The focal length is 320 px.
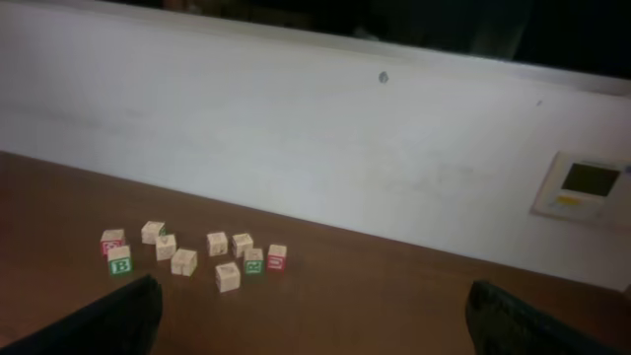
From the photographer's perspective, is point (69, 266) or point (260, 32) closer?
point (69, 266)

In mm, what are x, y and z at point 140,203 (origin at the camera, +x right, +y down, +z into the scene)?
(-378, 60, 699)

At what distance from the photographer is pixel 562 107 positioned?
0.548 meters

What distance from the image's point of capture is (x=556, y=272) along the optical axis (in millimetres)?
662

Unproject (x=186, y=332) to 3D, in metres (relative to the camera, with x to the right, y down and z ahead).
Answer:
(-0.166, 0.207, 0.420)

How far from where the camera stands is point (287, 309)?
0.482 metres

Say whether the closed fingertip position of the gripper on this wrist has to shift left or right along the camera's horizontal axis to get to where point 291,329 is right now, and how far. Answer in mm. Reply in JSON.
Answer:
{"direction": "left", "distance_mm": 30}

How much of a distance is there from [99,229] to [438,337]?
616 millimetres

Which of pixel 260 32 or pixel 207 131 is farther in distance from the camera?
pixel 207 131

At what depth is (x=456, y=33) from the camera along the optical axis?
1.841 ft

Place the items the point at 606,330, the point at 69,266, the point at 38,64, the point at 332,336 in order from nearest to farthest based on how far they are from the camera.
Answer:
the point at 332,336, the point at 69,266, the point at 606,330, the point at 38,64

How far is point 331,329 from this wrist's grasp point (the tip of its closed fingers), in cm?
41.0

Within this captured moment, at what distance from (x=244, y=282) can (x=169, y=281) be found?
11.6cm

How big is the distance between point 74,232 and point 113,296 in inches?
24.97

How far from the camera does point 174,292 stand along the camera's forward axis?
18.95 inches

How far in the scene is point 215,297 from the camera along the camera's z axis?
483 mm

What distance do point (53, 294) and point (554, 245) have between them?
876mm

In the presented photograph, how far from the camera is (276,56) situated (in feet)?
2.008

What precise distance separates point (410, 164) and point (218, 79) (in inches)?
16.73

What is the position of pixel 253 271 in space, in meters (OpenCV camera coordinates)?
(-0.100, 0.162, 0.543)

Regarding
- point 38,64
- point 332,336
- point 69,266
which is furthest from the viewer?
point 38,64

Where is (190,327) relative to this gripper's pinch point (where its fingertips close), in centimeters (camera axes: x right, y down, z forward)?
(-16.4, 16.9, 33.2)

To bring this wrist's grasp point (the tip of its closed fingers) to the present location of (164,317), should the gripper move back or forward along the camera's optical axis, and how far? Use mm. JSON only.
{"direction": "forward", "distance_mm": 343}

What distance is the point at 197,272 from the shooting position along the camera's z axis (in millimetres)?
527

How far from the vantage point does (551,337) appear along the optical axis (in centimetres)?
6.3

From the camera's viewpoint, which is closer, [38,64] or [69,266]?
[69,266]

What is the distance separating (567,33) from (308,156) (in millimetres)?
500
